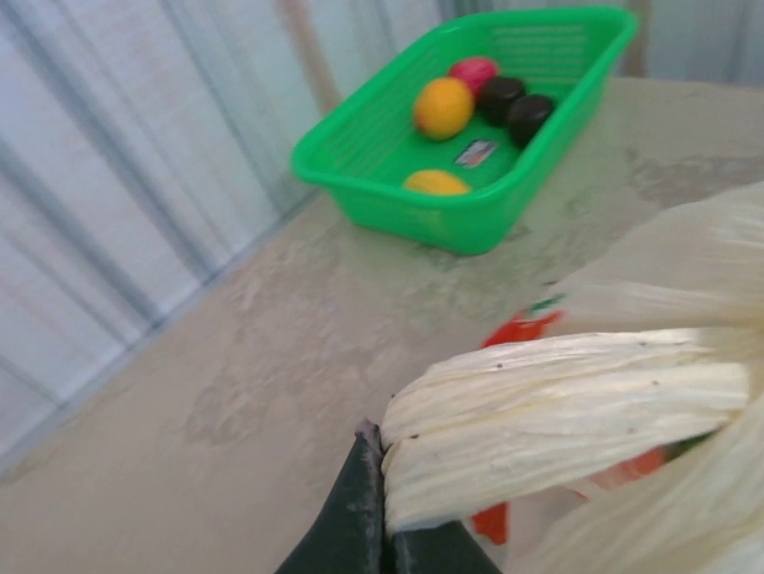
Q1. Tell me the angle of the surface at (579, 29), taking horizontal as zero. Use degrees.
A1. 81

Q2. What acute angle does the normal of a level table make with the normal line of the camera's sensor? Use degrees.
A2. 47

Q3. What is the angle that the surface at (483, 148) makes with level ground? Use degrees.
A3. 2

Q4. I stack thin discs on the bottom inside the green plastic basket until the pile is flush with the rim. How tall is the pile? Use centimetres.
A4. 9.2

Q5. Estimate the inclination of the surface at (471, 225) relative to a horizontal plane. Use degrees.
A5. 70

